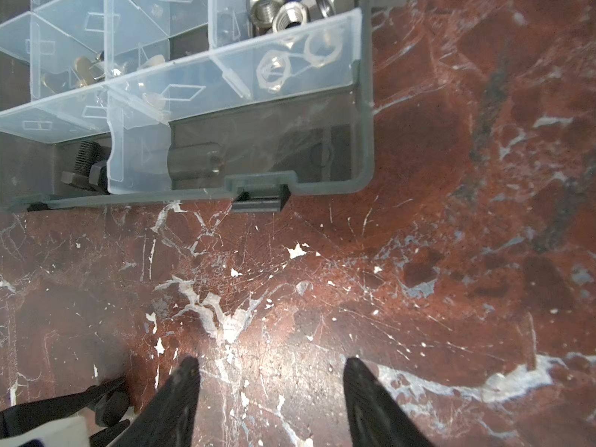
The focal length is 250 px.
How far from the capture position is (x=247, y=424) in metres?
0.182

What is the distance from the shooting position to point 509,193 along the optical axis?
0.491ft

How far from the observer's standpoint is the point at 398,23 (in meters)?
0.161

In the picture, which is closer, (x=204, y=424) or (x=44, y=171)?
(x=204, y=424)

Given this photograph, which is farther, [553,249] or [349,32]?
[553,249]

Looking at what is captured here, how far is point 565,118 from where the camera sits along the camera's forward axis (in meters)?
0.145

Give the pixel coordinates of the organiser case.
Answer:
(365, 116)

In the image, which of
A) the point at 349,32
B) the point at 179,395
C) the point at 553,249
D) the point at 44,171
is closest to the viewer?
the point at 179,395

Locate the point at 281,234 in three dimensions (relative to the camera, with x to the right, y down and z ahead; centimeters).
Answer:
(-1.3, 0.8, 17.7)

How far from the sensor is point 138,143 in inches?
6.32

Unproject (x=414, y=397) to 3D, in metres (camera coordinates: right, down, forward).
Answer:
(0.067, 0.096, 0.159)

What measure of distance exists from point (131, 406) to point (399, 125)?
297mm

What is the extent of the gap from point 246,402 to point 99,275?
170mm

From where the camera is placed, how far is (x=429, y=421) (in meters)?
0.157

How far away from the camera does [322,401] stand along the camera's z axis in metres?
0.170

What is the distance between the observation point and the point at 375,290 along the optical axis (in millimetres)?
164

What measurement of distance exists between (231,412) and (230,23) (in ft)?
0.806

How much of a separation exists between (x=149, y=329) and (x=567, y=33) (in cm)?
31.9
